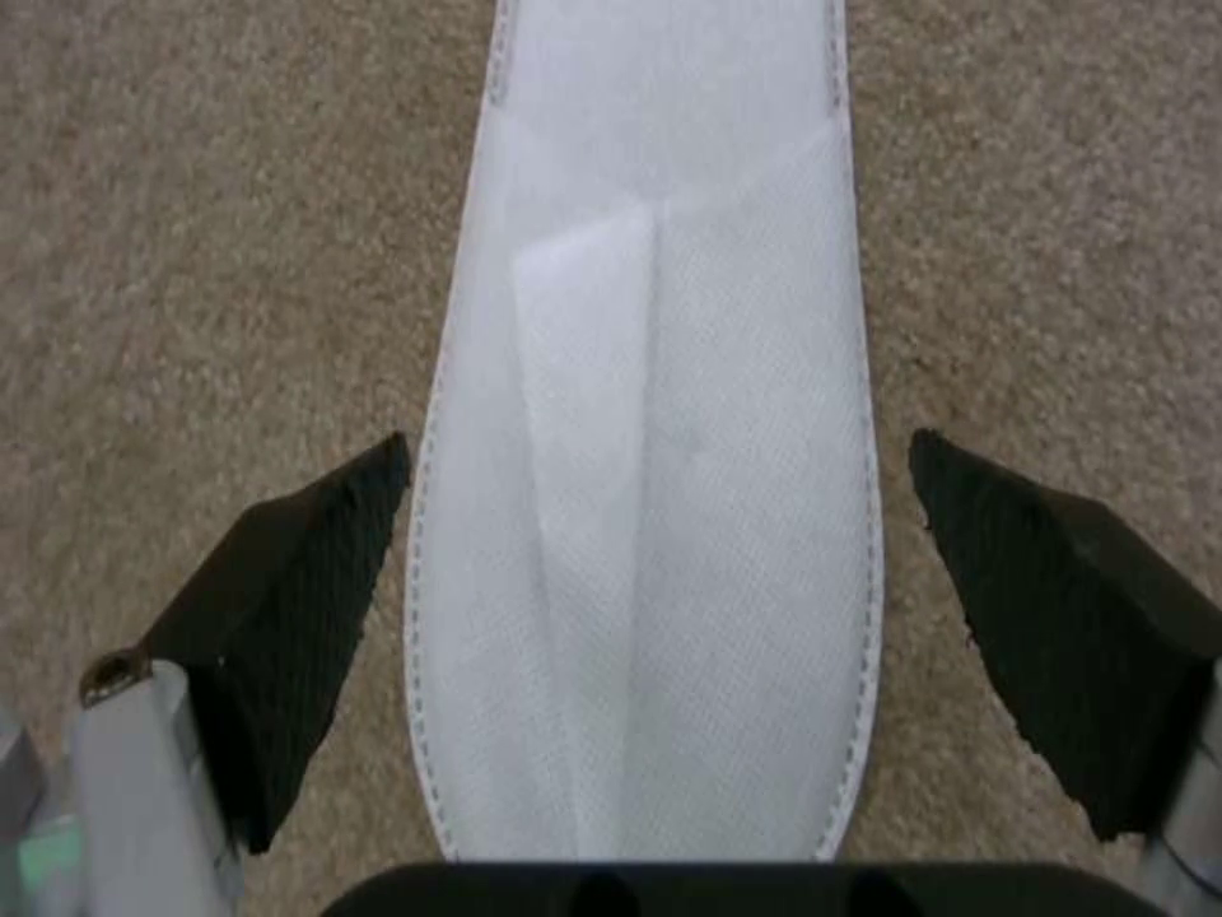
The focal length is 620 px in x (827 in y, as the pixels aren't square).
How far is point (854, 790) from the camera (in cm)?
13.7
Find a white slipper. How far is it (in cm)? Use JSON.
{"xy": [663, 447], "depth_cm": 14.5}
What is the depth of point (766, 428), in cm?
14.4
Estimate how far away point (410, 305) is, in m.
0.159
